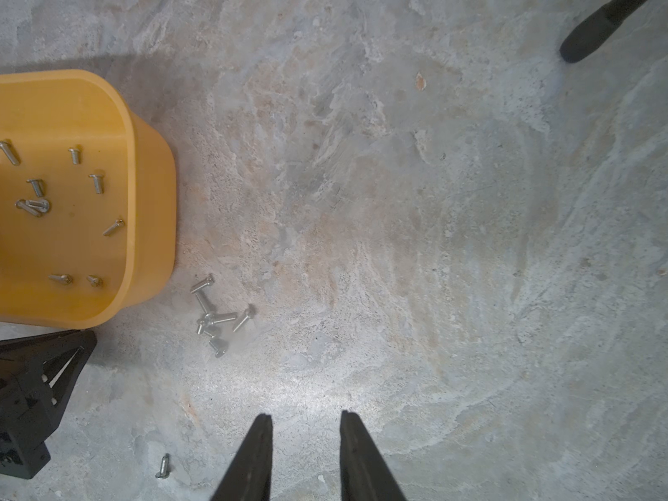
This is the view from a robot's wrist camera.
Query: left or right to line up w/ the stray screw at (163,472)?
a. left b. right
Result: a
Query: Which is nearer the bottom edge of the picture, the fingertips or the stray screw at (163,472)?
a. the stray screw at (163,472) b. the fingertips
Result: a
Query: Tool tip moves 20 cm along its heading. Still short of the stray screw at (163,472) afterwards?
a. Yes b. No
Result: b
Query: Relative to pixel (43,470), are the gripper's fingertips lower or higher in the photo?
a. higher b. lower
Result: a
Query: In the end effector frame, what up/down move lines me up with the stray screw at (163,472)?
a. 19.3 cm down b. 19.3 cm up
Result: a
